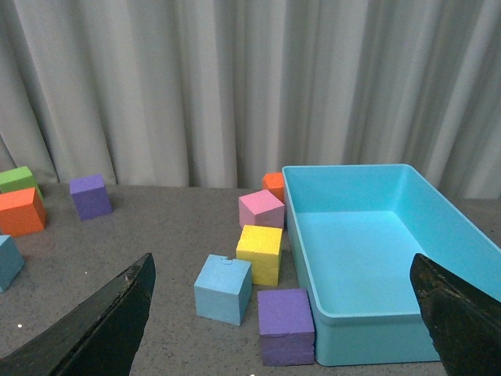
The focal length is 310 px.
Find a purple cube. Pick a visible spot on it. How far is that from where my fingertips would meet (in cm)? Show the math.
Where the fingertips would meet: pixel (275, 261), depth ~ 10.0 cm
Purple cube: pixel (286, 320), depth ~ 33.9 cm
Forward = object depth - fingertip depth = 33.9 - 10.0 = 23.9 cm
Right of the fingertips ~ 3.0 cm
Down from the fingertips ~ 11.8 cm
Distance = sqrt(forward**2 + right**2 + down**2) = sqrt(23.9**2 + 3.0**2 + 11.8**2) = 26.8 cm
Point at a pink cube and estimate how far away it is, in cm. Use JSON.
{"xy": [260, 207], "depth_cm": 52.3}
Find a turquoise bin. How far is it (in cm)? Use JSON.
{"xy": [361, 221], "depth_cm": 59.4}
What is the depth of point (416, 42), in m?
0.552
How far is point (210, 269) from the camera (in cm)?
41.4
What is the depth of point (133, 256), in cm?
51.6
